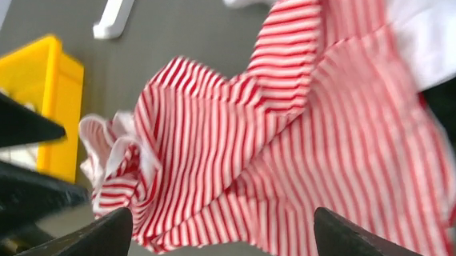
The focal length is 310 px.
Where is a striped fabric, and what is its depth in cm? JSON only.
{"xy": [218, 160], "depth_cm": 27.2}
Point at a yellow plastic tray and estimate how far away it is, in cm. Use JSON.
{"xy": [37, 74], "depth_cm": 49.0}
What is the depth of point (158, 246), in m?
0.315
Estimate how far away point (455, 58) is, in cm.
19.3
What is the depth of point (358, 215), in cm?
24.5
